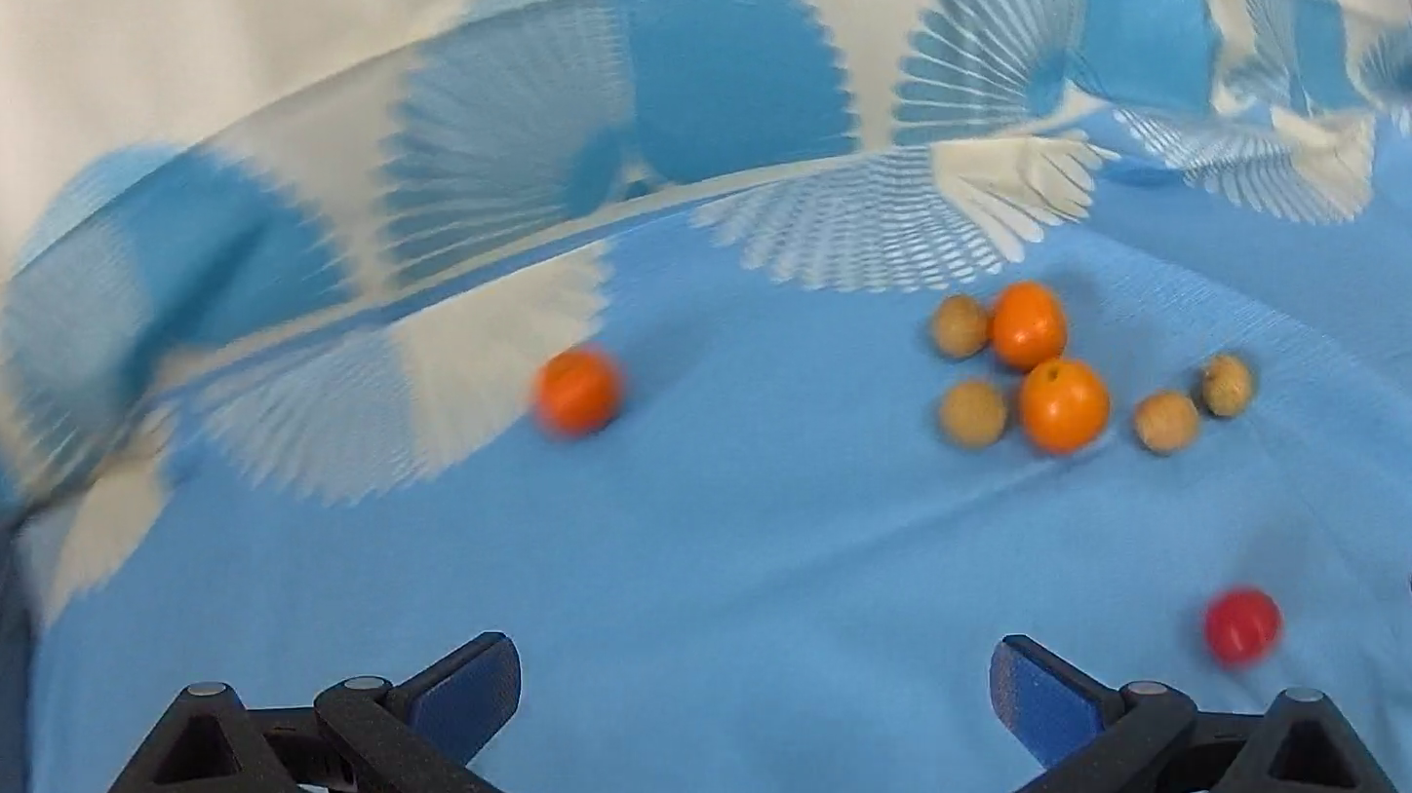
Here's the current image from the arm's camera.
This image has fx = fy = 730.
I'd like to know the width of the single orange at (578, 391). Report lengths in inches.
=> Around 1.6 in across.
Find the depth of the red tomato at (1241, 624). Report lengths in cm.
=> Estimated at 21.7 cm.
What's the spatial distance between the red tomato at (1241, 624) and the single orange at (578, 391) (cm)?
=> Approximately 28.1 cm.
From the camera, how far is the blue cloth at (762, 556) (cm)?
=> Around 27.4 cm.
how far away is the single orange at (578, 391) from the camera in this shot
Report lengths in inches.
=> Roughly 11.9 in from the viewpoint.
